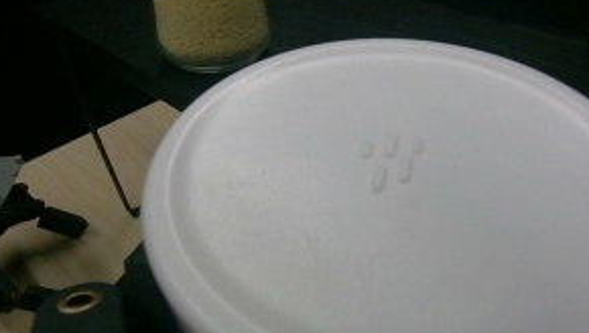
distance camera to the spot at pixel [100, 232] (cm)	44.5
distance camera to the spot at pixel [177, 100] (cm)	23.9
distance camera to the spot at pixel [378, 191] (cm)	7.8
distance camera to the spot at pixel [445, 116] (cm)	8.7
